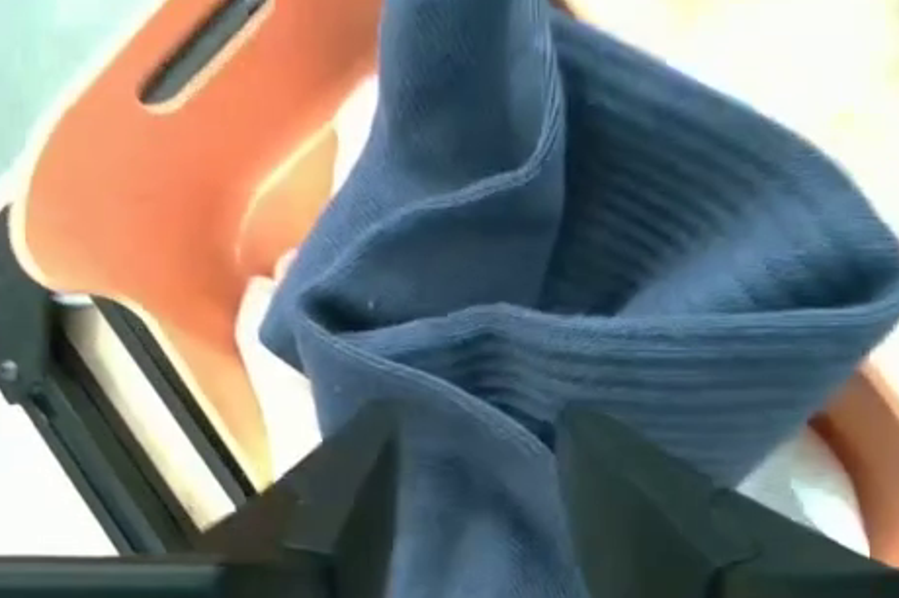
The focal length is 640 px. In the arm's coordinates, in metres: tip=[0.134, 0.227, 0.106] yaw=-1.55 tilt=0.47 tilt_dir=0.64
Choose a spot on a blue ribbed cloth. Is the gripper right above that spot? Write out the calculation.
Blue ribbed cloth: pixel (649, 325)
Where the gripper would land: (490, 433)
Gap right in the image: about 0.028 m
Gap up in the image: about 0.019 m
Image right, in the arm's axes = (cos(yaw), sin(yaw)) = (cos(-1.55), sin(-1.55)) = (0.021, -1.000)
Image up, in the arm's axes = (-sin(yaw), cos(yaw)) = (1.000, 0.021)
Move = gap right * image right + gap up * image up = 0.028 * (0.021, -1.000) + 0.019 * (1.000, 0.021) = (0.020, -0.028) m
Target = tip + move = (0.134, 0.227) + (0.020, -0.028) = (0.154, 0.199) m
Length of the move = sqrt(0.020^2 + (-0.028)^2) = 0.034 m
Lined up (within 0.02 m)? 0.034 >= 0.02, so no
